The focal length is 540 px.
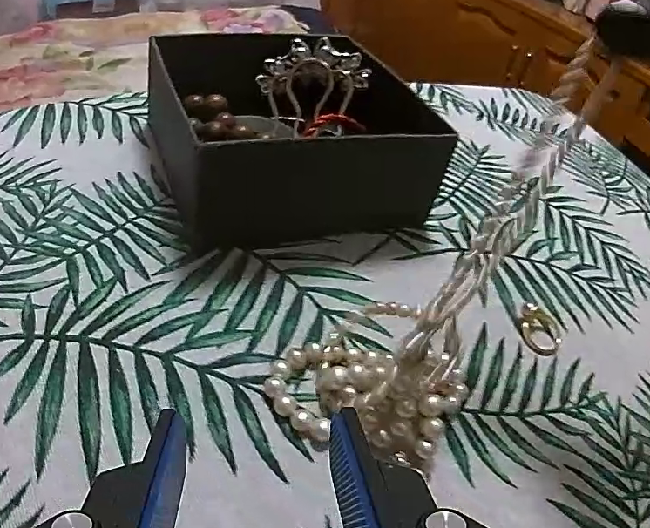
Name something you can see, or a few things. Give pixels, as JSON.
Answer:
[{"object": "pearl strand", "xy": [514, 213]}]

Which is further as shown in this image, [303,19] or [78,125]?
[303,19]

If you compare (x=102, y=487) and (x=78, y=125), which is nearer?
(x=102, y=487)

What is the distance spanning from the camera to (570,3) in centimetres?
144.9

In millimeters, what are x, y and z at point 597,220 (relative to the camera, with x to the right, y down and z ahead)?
(191, -32, 340)

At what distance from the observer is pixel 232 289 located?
223 mm

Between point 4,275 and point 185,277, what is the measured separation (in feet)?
0.262

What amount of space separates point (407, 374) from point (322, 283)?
0.206 ft

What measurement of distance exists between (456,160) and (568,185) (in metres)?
0.096

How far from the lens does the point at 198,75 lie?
11.60 inches

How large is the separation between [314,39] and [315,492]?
0.855 ft

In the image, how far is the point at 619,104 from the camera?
1159mm

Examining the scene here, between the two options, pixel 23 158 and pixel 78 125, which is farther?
pixel 78 125

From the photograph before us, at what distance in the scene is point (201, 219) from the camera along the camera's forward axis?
0.221 m

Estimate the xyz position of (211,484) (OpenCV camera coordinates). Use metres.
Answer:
(-0.035, 0.071, 0.158)

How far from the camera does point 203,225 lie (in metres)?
0.224

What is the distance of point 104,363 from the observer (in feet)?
0.596

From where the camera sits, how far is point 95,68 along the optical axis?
1021 millimetres
